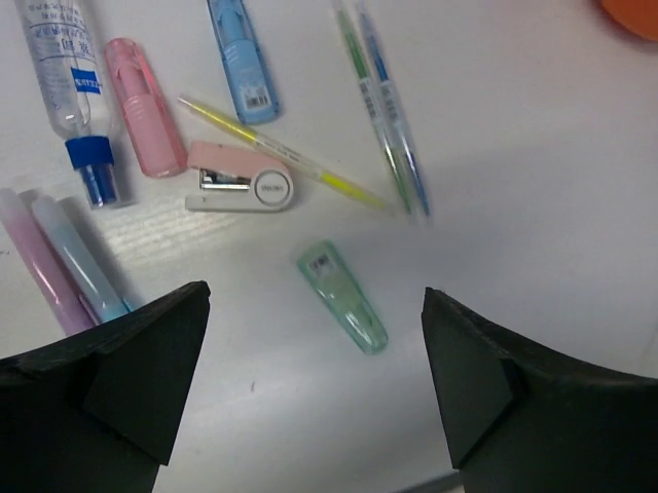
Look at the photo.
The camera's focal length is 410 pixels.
Can you estimate how long the pink case seen at x=158, y=146 is?
A: 22 mm
B: 86 mm
C: 43 mm
D: 11 mm
Answer: B
Measure the width of the pink stapler seen at x=243, y=180 from the image.
A: 255 mm
B: 37 mm
C: 71 mm
D: 134 mm
Answer: B
Tell me the actual length of the pink stapler seen at x=243, y=180.
A: 54 mm
B: 38 mm
C: 19 mm
D: 27 mm
Answer: A
Calculate the distance from the pink case seen at x=158, y=146 to the yellow pen seen at x=268, y=146.
A: 34 mm
B: 66 mm
Answer: B
